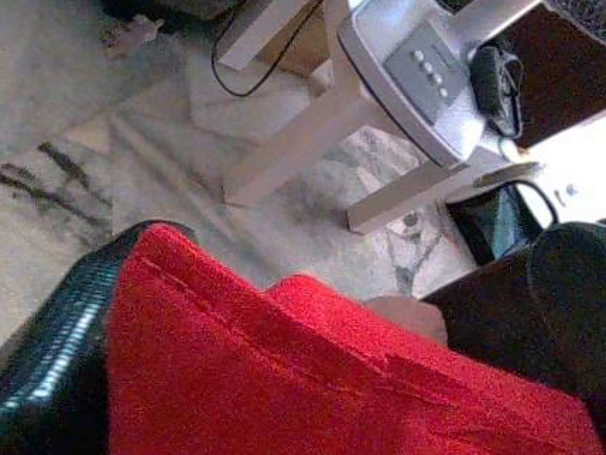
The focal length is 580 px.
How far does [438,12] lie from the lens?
2.424 ft

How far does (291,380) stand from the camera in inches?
2.61

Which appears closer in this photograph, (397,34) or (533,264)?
(533,264)

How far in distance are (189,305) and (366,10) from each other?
670mm

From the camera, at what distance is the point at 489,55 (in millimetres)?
719

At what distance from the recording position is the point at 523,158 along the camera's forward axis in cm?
121.6

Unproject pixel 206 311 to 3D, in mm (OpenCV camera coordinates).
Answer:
(-11, 9, 65)

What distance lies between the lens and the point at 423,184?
931mm

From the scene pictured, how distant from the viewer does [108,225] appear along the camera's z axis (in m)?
0.787

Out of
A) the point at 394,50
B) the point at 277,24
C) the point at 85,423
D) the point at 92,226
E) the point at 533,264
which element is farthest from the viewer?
the point at 277,24

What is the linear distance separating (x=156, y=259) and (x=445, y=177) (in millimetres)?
868

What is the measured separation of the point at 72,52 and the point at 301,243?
46.0cm

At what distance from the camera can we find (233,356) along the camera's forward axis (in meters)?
0.065

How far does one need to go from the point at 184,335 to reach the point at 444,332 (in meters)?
0.631

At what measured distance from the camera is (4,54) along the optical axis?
0.761m

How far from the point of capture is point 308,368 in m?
0.067

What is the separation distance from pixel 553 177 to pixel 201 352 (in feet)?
3.892

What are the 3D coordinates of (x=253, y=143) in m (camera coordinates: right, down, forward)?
(-0.086, -0.147, 0.994)

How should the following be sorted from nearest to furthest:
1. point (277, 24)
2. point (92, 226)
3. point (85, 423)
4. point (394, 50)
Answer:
point (85, 423)
point (394, 50)
point (92, 226)
point (277, 24)

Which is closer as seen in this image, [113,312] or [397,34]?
[113,312]

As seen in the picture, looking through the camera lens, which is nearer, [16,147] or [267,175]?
[16,147]

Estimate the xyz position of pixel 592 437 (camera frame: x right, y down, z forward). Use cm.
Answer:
(3.8, 2.8, 7.4)

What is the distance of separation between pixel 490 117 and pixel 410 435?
2.532 feet
